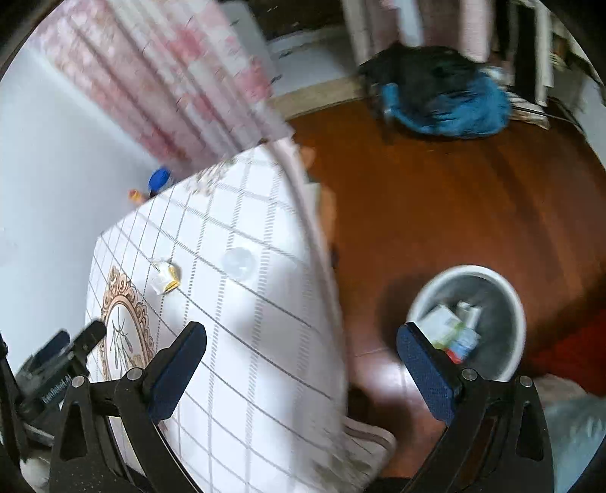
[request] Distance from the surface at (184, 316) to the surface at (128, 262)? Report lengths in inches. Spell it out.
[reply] eight inches
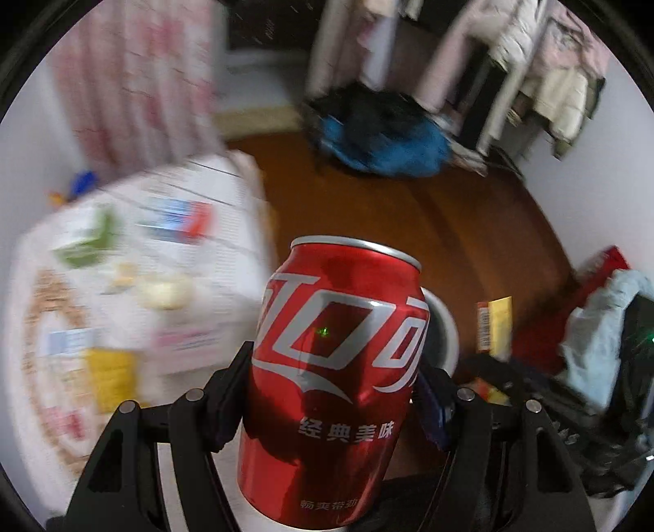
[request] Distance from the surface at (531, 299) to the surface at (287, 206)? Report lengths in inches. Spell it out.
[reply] fifty inches
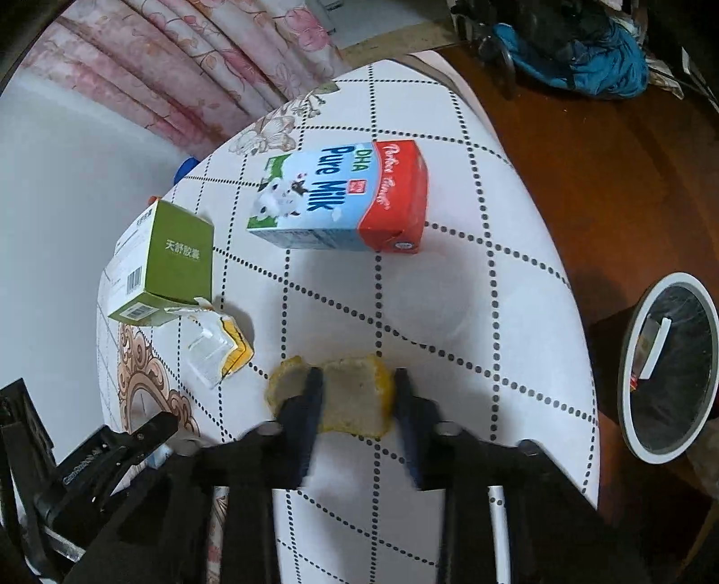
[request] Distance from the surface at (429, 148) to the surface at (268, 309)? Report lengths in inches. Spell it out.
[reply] five inches
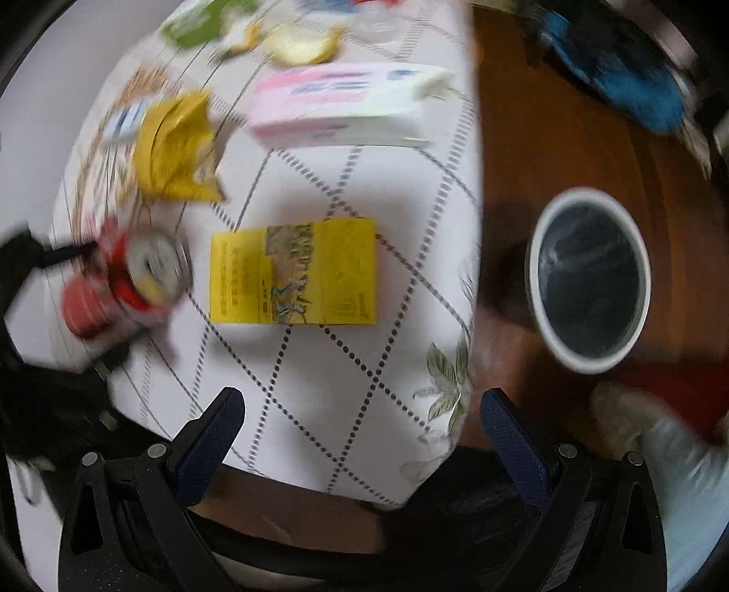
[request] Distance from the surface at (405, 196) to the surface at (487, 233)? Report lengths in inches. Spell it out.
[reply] eighteen inches
